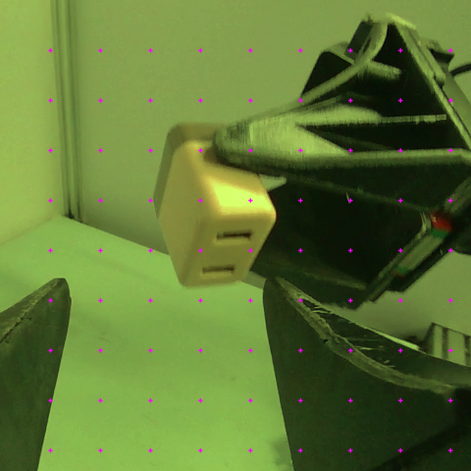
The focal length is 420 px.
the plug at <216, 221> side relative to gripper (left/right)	Right
